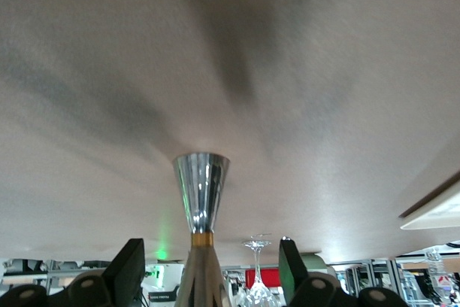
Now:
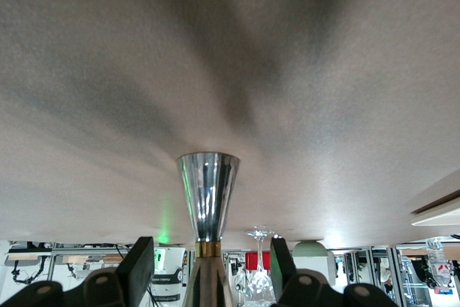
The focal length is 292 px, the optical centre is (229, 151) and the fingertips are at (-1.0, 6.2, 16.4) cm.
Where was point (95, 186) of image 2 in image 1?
[97, 190]
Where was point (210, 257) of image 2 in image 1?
[204, 246]
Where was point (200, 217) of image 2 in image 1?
[194, 211]
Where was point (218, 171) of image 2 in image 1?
[210, 168]
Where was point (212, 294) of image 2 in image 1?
[206, 283]
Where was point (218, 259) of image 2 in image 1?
[212, 251]
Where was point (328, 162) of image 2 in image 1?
[315, 159]
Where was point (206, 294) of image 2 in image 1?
[200, 282]
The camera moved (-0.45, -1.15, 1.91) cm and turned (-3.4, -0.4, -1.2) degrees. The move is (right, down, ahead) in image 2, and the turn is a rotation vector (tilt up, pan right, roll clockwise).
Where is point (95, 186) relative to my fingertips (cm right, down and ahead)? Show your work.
In image 1: (97, 190)
Lens distortion: small
Corrected for the turn = (97, 190) rotated by (3.4, 0.4, 1.2) degrees = (100, 170)
Parallax in y = 170 - 186 = -16 px
Pixels from centre = 170 - 151 = 19 px
Depth = (focal length · move down - pixels from centre · move ahead) / parallax = (292 · (-1.15) - 19 · 1.91) / (-16) = (-335.8 - 36.29) / (-16) = -372.09 / (-16) = 23.3 cm
Right of the camera = (x - centre x) · depth / focal length = (95 - 229) · 23.3 / 292 = -10.7 cm
Down from the camera = (y - centre y) · depth / focal length = (186 - 151) · 23.3 / 292 = 2.8 cm
Offset = (right, down, depth) - fingertips = (-10.7, 2.8, 23.3) - (-1.0, 6.2, 16.4) = (-9.7, -3.4, 6.9) cm
Would the fingertips close on that exact spot? no
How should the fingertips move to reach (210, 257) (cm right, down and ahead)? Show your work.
In image 1: (204, 246)
Lens distortion: small
Corrected for the turn = (204, 246) rotated by (3.4, 0.4, 1.2) degrees = (205, 227)
Parallax in y = 227 - 257 = -30 px
Pixels from centre = 227 - 151 = 76 px
Depth = (focal length · move down - pixels from centre · move ahead) / parallax = (292 · (-1.15) - 76 · 1.91) / (-30) = (-335.8 - 145.16) / (-30) = -480.96 / (-30) = 16.0 cm
Right of the camera = (x - centre x) · depth / focal length = (210 - 229) · 16.0 / 292 = -1.0 cm
Down from the camera = (y - centre y) · depth / focal length = (257 - 151) · 16.0 / 292 = 5.8 cm
Offset = (right, down, depth) - fingertips = (-1.0, 5.8, 16.0) - (-1.0, 6.2, 16.4) = (0.0, -0.4, -0.4) cm
Would the fingertips close on that exact spot? yes
